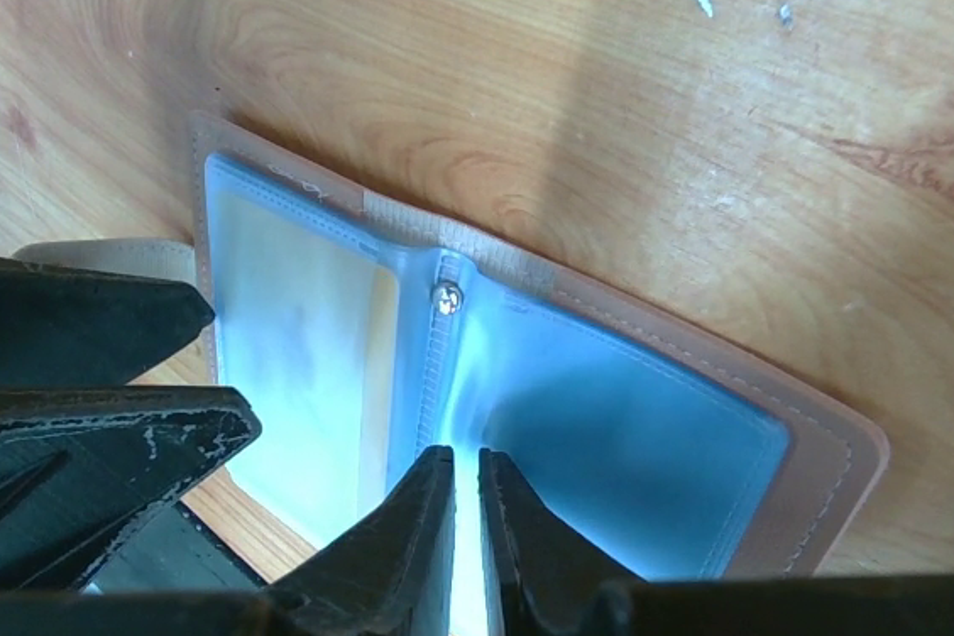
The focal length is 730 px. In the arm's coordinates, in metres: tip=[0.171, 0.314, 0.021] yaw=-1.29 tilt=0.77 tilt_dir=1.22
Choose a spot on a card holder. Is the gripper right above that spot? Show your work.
Card holder: at (410, 337)
Going straight down, the gripper lands at: (470, 451)
Error right in the picture ≈ -0.014 m
Error up in the picture ≈ 0.023 m
Picture right, in the arm's axes = (cos(yaw), sin(yaw)) = (cos(-1.29), sin(-1.29)) = (0.277, -0.961)
Picture up, in the arm's axes = (-sin(yaw), cos(yaw)) = (0.961, 0.277)
Move = error right · picture right + error up · picture up = -0.014 · (0.277, -0.961) + 0.023 · (0.961, 0.277) = (0.018, 0.020) m
Target = tip + move = (0.171, 0.314) + (0.018, 0.020) = (0.189, 0.334) m
Distance to move = √(0.018² + 0.020²) = 0.027 m
Lined up (within 0.02 m)? 0.027 ≥ 0.02, so no
